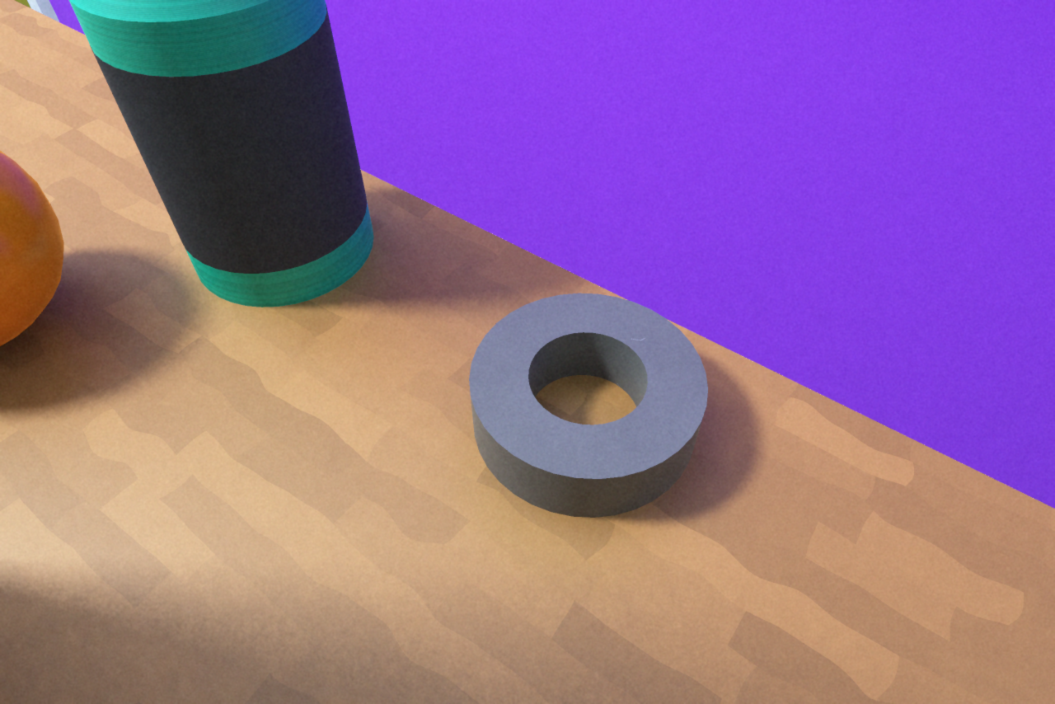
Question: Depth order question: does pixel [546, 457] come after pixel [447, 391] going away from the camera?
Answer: nope

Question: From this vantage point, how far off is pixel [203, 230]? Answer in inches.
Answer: 8.6

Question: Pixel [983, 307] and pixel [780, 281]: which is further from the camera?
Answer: pixel [780, 281]

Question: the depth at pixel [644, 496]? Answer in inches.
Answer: 7.4

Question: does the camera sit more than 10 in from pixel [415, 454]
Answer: nope

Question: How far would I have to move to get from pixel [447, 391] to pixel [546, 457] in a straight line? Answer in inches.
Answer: 1.9

